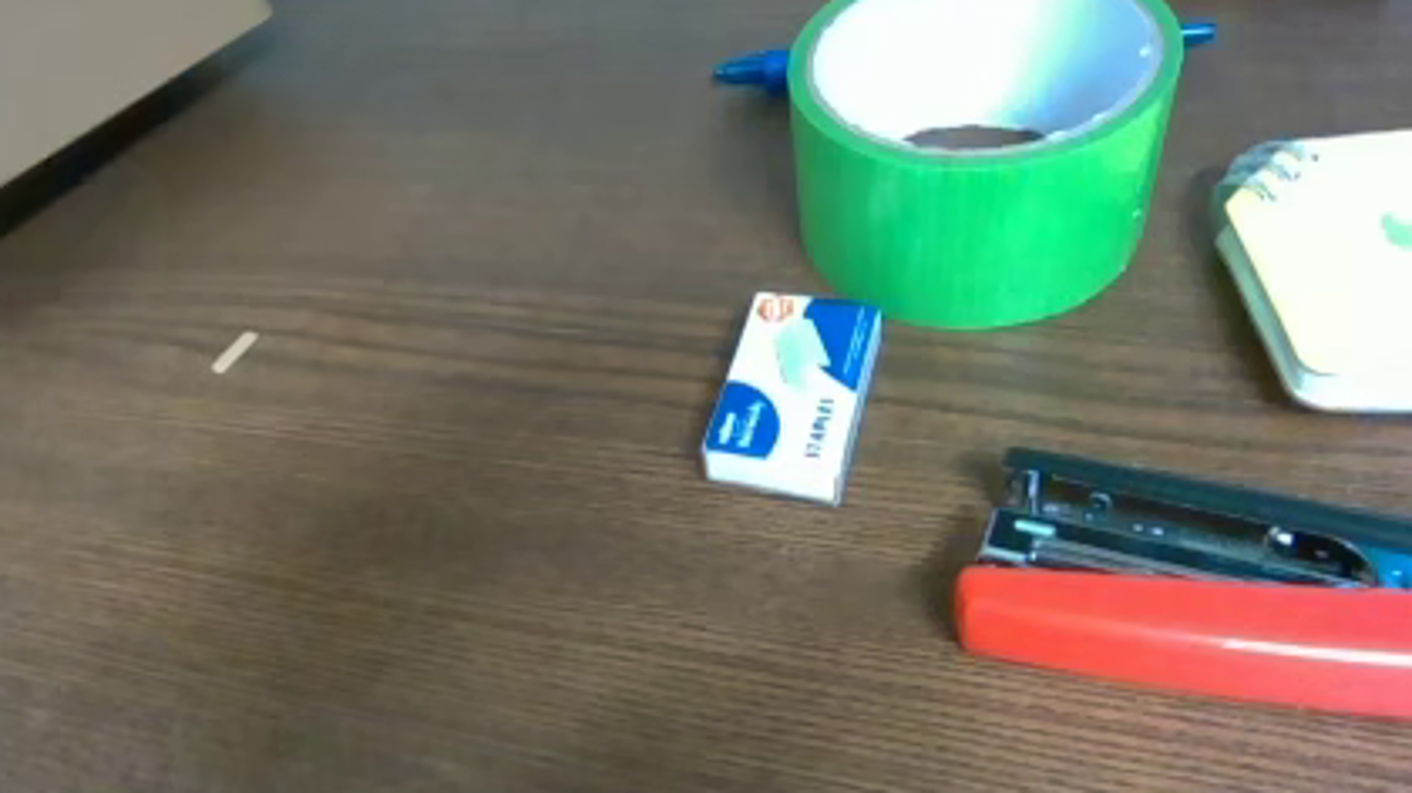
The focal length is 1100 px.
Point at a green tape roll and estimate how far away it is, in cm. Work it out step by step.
Position in the image: (976, 236)
Edge pixels: (795, 142), (1161, 142)
Size in pixels = 1161 − 795 = 366 px
Physical size ≈ 8.3 cm
Distance from the camera = focal length × physical size ÷ size in pixels = 1100 × 8.3 ÷ 366 = 24.9 cm
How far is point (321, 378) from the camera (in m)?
0.314
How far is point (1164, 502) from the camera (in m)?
0.216
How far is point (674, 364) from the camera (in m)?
0.288
